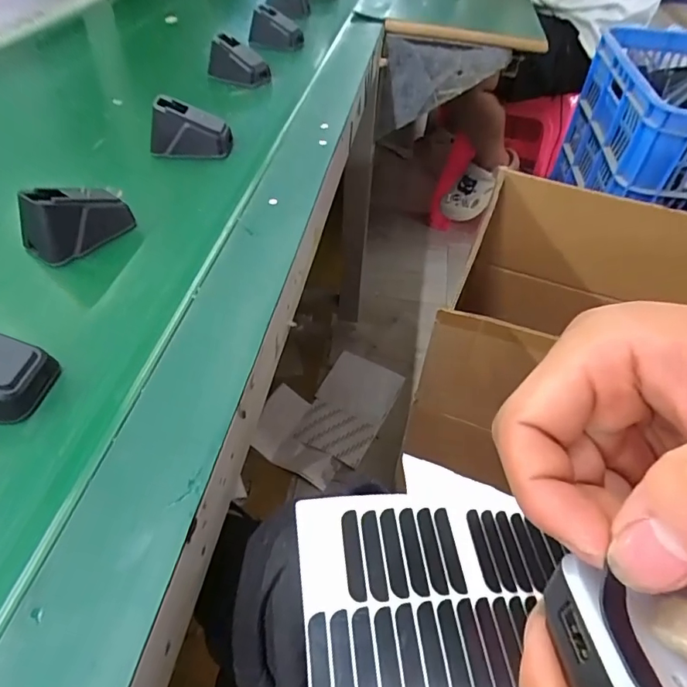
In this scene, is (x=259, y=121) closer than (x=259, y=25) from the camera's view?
No

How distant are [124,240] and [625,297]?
77.4 centimetres

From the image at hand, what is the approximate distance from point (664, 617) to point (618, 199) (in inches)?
28.79

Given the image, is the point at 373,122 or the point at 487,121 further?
the point at 487,121

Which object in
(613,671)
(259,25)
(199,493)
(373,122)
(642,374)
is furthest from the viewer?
(373,122)

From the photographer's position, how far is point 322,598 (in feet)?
0.666

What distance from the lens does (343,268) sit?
1156 millimetres

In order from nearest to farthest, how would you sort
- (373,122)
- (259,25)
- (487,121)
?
(259,25)
(373,122)
(487,121)

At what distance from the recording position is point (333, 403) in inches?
44.76

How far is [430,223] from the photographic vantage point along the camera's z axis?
172.2 cm

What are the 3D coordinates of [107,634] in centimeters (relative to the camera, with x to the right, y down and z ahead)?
(-9.1, 11.2, 18.7)

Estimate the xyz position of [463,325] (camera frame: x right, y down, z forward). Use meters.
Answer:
(0.134, -0.020, 0.546)

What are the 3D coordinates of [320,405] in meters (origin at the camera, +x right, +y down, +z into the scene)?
(-0.053, 0.144, 1.137)

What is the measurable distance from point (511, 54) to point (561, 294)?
392 millimetres

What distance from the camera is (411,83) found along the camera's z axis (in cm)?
82.1

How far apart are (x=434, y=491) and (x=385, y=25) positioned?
2.528 ft

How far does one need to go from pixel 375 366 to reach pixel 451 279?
0.457 meters

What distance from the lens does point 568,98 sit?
131.5 centimetres

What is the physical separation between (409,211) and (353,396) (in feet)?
2.776

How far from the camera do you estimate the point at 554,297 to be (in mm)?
851

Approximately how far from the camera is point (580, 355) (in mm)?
140

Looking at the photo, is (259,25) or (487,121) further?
(487,121)

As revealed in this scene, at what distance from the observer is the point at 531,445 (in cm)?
13.6
